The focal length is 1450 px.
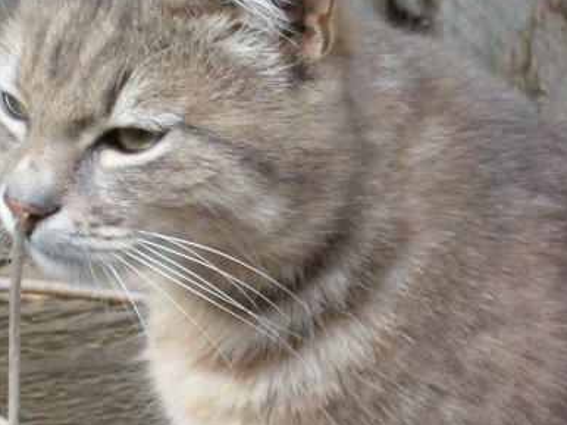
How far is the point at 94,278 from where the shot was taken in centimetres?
270

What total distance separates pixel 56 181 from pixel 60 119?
0.13 metres

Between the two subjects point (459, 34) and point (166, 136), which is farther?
point (459, 34)

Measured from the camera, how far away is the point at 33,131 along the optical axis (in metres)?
2.67

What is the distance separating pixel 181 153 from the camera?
258 cm

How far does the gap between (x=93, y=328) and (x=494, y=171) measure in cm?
102

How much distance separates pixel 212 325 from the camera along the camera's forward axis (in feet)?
9.51

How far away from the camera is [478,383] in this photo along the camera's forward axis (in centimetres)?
265

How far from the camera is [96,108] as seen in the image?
261cm

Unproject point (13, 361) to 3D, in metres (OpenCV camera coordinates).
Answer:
(-0.46, 0.25, 2.46)

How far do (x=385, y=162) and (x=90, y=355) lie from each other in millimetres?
940

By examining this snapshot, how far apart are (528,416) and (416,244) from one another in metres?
0.38

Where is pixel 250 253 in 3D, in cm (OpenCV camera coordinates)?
(-6, 8, 267)

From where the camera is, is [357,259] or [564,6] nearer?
[357,259]

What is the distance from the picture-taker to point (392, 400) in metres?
2.67

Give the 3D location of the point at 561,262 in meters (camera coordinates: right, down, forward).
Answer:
(0.53, 0.09, 2.74)

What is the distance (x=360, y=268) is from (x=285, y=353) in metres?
0.22

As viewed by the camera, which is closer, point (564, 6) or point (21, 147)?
point (21, 147)

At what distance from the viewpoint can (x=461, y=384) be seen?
8.71 ft

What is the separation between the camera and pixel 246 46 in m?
2.64

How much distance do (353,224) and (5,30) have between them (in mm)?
816
